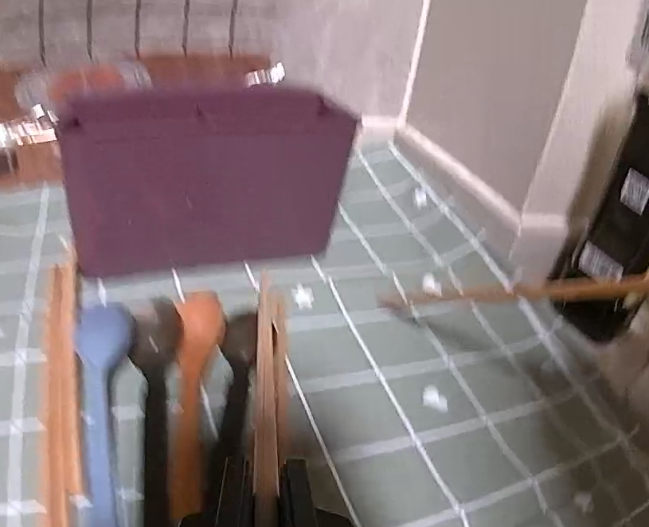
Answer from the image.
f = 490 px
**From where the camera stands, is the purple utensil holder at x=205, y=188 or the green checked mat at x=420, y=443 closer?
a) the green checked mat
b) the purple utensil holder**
a

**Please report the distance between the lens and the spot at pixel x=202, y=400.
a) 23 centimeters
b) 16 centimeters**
a

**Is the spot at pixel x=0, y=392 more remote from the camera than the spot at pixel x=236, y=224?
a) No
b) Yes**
a

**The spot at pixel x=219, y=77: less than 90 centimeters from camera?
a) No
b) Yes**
b

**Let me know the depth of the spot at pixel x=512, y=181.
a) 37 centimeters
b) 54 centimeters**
a

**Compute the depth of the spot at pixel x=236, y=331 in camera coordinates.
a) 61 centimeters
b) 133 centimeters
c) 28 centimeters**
c

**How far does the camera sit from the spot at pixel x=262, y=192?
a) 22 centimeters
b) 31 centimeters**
b

